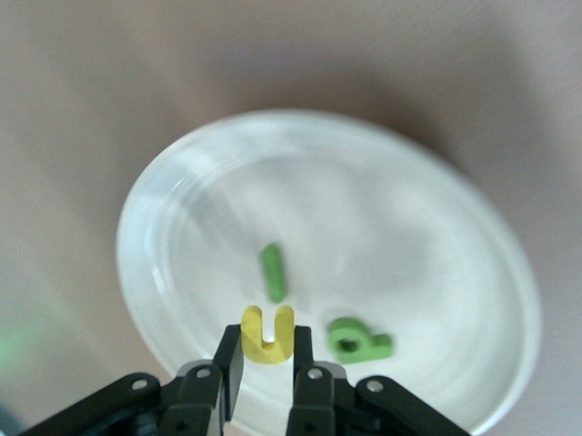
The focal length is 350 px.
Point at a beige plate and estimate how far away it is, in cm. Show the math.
Location: (409, 236)
Edge pixels: (120, 219), (540, 303)
Apparent size = √((540 - 120)² + (303 - 219)²) = 428 px
Real size ≈ 20.1 cm
Distance = focal length × real size / apparent size = 350 × 20.1 / 428 = 16.4 cm
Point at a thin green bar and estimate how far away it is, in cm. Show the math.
Location: (274, 273)
Edge pixels: (263, 275), (285, 271)
Apparent size = √((285 - 263)² + (275 - 271)²) = 22 px
Real size ≈ 1.1 cm
Distance = focal length × real size / apparent size = 350 × 1.1 / 22 = 17.5 cm
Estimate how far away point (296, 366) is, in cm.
12.5
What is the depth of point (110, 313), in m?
0.254
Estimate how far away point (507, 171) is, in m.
0.138
